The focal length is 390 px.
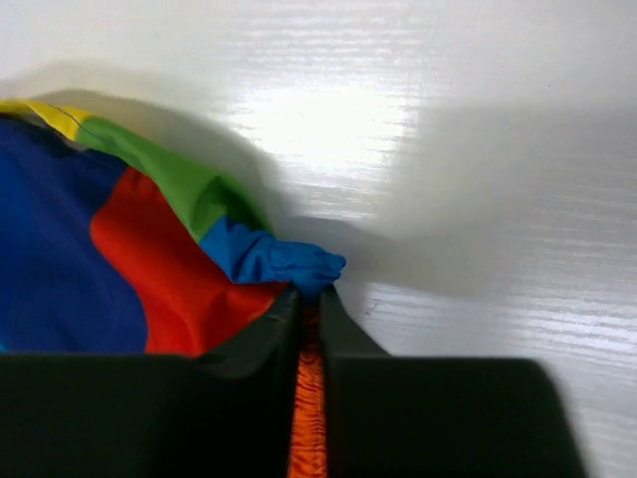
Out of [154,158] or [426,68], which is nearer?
[426,68]

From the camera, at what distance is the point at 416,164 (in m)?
0.131

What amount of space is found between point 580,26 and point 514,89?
2.1 centimetres

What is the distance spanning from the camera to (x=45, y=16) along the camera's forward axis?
16.1cm

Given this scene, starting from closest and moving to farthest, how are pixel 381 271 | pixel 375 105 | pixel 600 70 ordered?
pixel 600 70 → pixel 375 105 → pixel 381 271

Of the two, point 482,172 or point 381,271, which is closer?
point 482,172

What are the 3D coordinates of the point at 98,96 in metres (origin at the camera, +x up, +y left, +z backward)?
(0.060, 0.099, -0.167)

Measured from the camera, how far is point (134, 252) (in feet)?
0.509

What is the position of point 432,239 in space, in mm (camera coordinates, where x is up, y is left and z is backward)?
(-1, -37, -138)

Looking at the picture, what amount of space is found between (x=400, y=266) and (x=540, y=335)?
54 mm

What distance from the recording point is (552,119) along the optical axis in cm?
11.3

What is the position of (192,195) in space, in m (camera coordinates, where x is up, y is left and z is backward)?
(0.014, 0.048, -0.138)

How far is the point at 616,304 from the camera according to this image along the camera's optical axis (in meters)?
0.125

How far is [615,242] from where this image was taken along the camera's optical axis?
11.9cm

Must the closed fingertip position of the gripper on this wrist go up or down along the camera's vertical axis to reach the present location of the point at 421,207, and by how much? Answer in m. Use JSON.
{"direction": "up", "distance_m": 0.029}

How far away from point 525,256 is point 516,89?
53mm

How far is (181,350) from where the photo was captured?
0.164 m

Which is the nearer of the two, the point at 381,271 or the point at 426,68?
the point at 426,68

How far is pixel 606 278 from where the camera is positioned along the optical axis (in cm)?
12.3

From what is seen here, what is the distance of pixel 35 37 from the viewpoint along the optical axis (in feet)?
0.548

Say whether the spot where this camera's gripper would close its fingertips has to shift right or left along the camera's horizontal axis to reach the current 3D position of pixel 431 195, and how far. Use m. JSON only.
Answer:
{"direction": "right", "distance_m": 0.041}

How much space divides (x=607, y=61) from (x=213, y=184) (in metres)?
0.126

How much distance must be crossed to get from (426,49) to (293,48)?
44 millimetres

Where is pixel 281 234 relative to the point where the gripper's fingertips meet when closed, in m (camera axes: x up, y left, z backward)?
(0.020, 0.013, -0.011)

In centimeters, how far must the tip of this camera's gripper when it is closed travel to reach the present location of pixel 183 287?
5.1

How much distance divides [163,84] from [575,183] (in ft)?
0.496

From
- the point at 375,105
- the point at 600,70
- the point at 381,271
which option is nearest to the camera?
the point at 600,70
